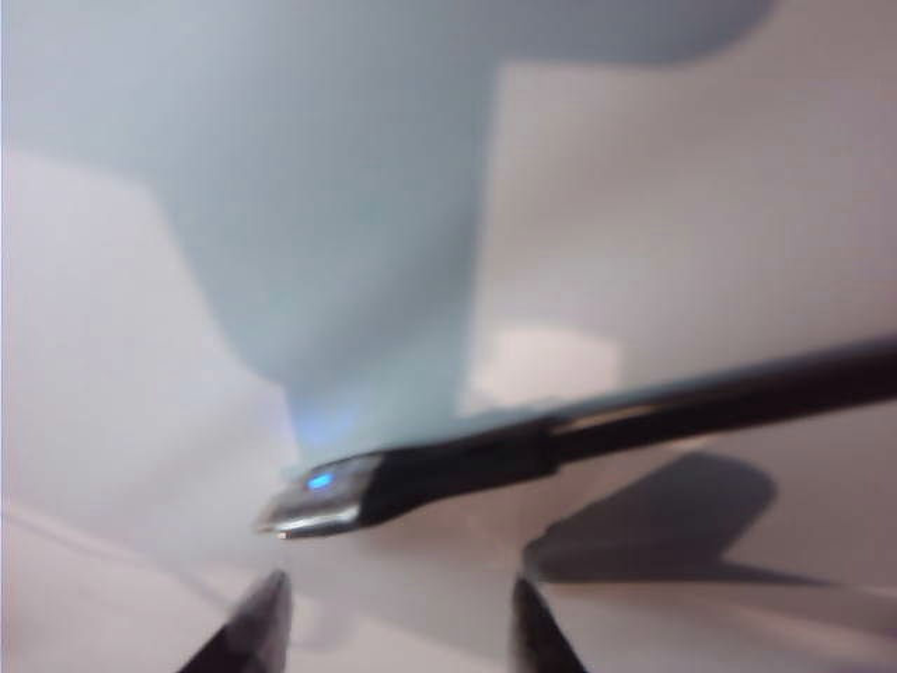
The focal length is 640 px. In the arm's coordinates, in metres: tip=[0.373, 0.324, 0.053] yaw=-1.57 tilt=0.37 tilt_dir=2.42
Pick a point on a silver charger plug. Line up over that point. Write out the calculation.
Silver charger plug: at (320, 499)
Spot straight below the gripper: (419, 517)
Offset right in the image ≈ -0.014 m
Offset up in the image ≈ 0.007 m
Image right, in the arm's axes = (cos(yaw), sin(yaw)) = (cos(-1.57), sin(-1.57)) = (0.001, -1.000)
Image up, in the arm's axes = (-sin(yaw), cos(yaw)) = (1.000, 0.001)
Move = offset right · image right + offset up · image up = -0.014 · (0.001, -1.000) + 0.007 · (1.000, 0.001) = (0.007, 0.014) m
Goal = tip + move = (0.373, 0.324) + (0.007, 0.014) = (0.380, 0.338) m
Length of the move = √(0.007² + 0.014²) = 0.016 m
Lined up to begin with (within 0.02 m)? 0.016 < 0.02, so yes
